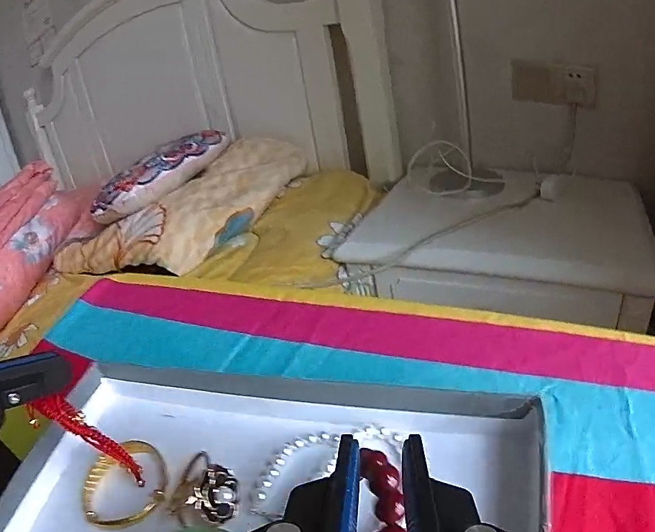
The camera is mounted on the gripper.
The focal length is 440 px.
Input: Work out how far point (127, 239) is from the camera's viewpoint. Answer in a sentence.
Output: It's 88.5 centimeters away.
Input: please estimate depth for point (410, 89)
Answer in a sentence.
Output: The depth is 92.9 centimeters.
Input: What depth does the camera see point (572, 11) at? Answer in a sentence.
Output: It's 67.5 centimeters away.
Input: What's the depth to point (523, 113)? Tell me briefly.
Output: Maybe 83.8 centimeters.
